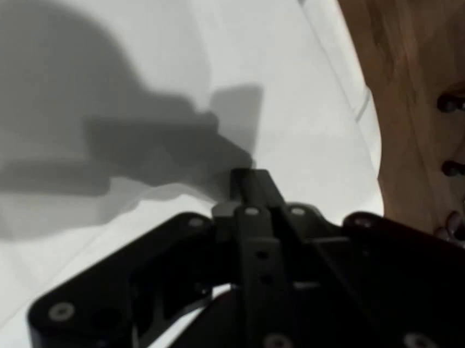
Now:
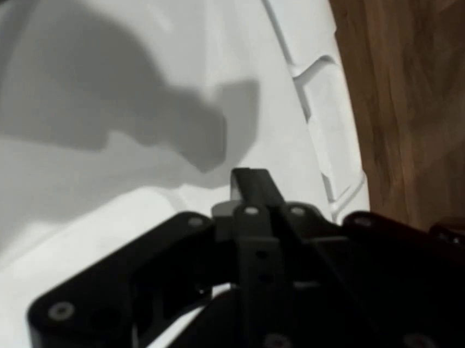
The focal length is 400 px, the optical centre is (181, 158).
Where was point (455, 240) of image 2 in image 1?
[464, 105]
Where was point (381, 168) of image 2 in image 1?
[382, 49]
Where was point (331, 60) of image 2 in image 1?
out of view
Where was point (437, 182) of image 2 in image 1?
[442, 51]
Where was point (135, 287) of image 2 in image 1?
on the gripper
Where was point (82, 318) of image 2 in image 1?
on the gripper
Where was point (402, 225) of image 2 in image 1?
on the gripper
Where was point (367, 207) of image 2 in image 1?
[376, 122]
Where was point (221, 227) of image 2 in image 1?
on the gripper
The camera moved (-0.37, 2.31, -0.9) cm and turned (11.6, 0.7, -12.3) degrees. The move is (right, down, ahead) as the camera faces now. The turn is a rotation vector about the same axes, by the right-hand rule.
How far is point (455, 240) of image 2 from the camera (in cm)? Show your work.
Match in image 1: (464, 105)
Lens distortion: small
Without the rotation = (464, 105) rotated by (-11.6, -0.7, 12.3) degrees = (455, 247)
Parallax in y = 247 - 240 = 7 px, too small to triangulate
Estimated depth ~ 145.4 cm
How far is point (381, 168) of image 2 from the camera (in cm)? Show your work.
Match in image 1: (382, 49)
Lens distortion: small
Without the rotation = (382, 49) rotated by (-11.6, -0.7, 12.3) degrees = (381, 175)
Parallax in y = 175 - 168 = 7 px, too small to triangulate
Estimated depth ~ 122.4 cm
